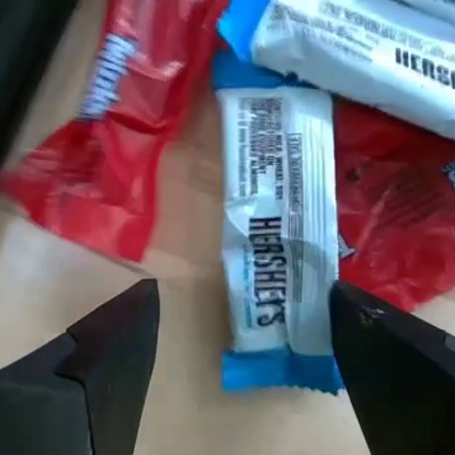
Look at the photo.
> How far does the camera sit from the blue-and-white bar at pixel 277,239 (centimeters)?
I'd say 10.4 cm.
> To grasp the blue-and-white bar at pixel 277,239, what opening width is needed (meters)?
Close to 0.028 m.
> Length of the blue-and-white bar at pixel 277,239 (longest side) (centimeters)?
Somewhere around 8.2 cm.
